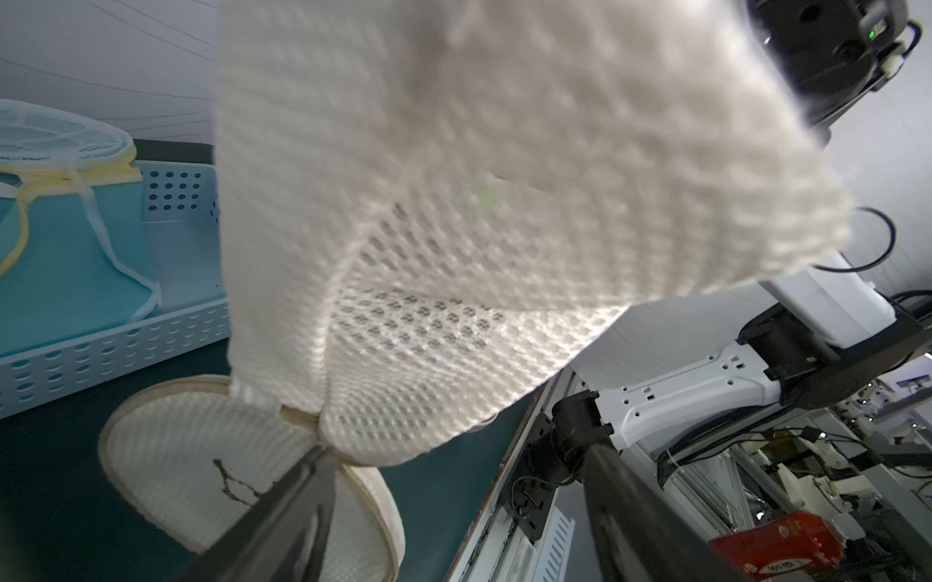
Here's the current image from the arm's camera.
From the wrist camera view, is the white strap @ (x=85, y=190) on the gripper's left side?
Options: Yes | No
Yes
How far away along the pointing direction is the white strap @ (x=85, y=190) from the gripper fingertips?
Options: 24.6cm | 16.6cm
24.6cm
